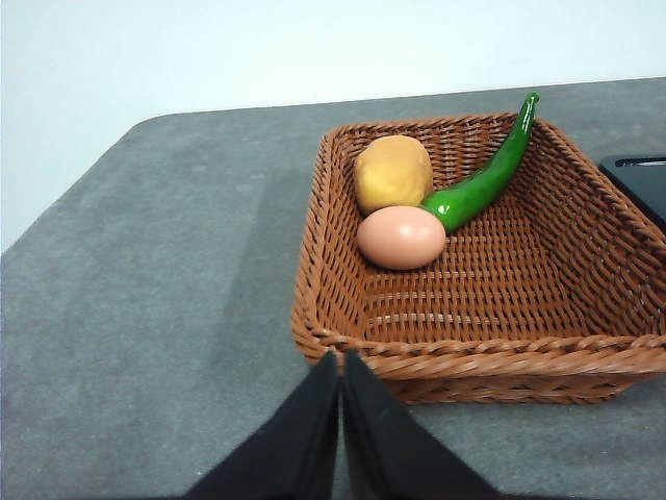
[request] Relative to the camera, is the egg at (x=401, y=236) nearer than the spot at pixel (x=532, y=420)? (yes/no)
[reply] No.
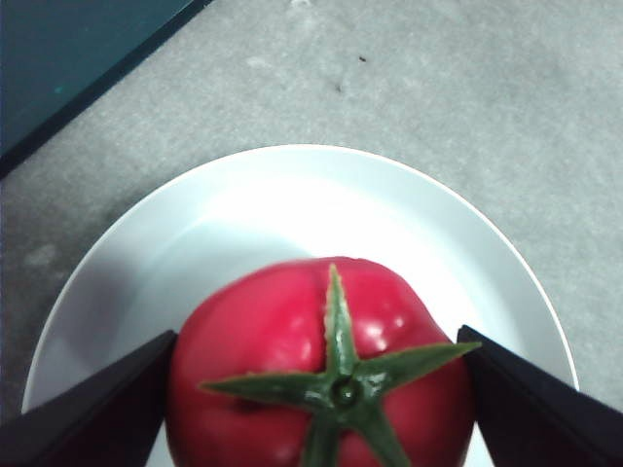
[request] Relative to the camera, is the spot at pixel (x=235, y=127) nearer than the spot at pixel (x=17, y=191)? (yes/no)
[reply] No.
